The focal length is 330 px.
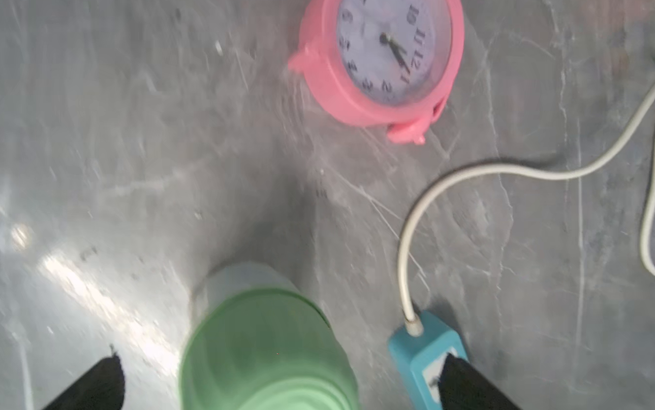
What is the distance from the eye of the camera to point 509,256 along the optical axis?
0.340 metres

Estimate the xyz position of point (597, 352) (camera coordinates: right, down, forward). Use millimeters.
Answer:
(302, 155, 424)

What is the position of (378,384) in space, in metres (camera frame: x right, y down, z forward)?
(0.041, 0.145, 0.302)

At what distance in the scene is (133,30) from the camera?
7.14 inches

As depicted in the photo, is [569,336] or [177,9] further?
[569,336]

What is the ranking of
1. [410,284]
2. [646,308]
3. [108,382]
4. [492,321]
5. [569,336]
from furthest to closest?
[646,308], [569,336], [492,321], [410,284], [108,382]

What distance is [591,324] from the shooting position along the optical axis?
41.0cm

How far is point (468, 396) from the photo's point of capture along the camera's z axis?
0.089 metres

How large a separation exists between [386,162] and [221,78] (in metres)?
0.138

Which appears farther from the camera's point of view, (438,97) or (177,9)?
(438,97)

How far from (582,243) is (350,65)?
329 millimetres

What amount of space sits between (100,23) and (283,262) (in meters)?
0.185

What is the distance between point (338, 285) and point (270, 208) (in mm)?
83

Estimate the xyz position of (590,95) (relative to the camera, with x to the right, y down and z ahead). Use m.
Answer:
(0.252, -0.101, 0.350)

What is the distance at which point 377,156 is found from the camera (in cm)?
26.3

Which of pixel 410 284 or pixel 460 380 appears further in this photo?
pixel 410 284

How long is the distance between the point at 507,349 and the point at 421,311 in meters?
0.120

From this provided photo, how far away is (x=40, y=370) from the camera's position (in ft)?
0.625

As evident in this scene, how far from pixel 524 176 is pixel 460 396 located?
290 millimetres

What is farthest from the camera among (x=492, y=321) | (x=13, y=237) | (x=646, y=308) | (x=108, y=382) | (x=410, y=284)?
(x=646, y=308)

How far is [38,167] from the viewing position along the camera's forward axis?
6.79 inches

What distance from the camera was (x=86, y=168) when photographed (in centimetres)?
18.3

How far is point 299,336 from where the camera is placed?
13.9 cm
